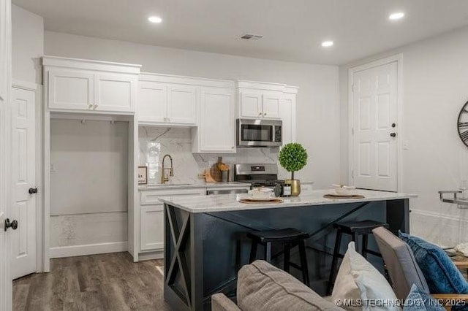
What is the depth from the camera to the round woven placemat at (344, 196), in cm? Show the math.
Edge pixels: (323, 196), (364, 197)
Real span across the line of sight ≈ 37.5 cm
Apparent span = √((364 − 323)² + (197 − 196)²) = 41 px
Focal length ≈ 390 px
Depth = focal length × real span / apparent span = 390 × 37.5 / 41 = 356.7 cm
